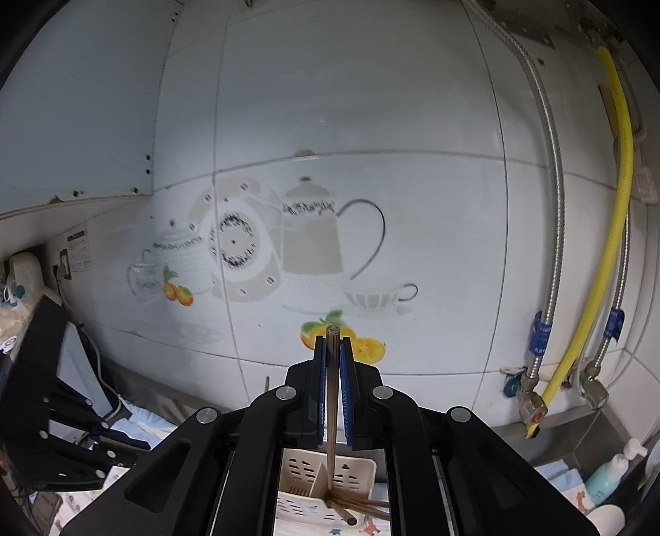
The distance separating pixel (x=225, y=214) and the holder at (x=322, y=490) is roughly 37.5 centimetres.
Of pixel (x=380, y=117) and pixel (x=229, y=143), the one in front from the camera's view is pixel (x=380, y=117).
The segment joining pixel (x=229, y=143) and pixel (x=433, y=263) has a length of 26.7 centimetres.
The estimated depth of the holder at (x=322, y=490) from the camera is 25.1 centimetres.
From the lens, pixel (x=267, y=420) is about 6.3 centimetres away.
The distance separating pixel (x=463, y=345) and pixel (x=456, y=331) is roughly 2.2 centimetres.
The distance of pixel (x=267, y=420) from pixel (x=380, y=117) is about 26.4 centimetres.
